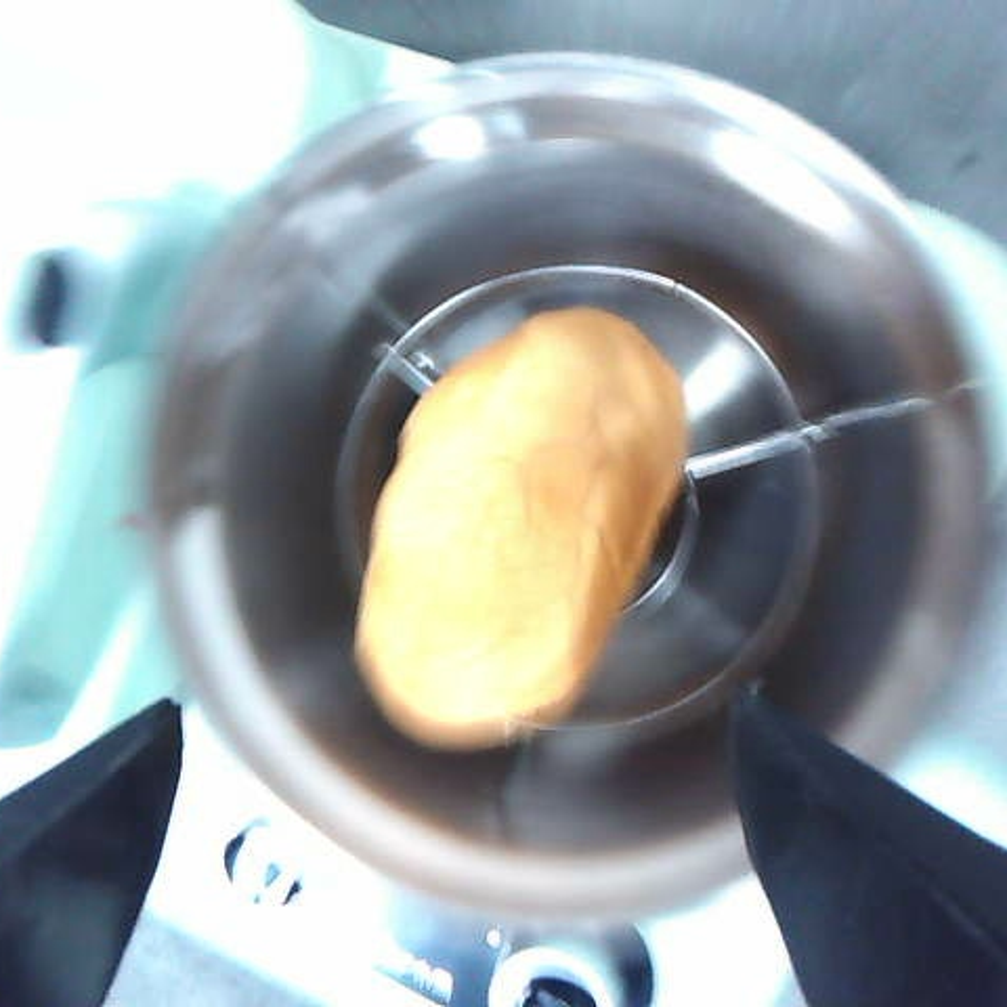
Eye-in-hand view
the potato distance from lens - 168 mm
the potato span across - 50 mm
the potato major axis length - 90 mm
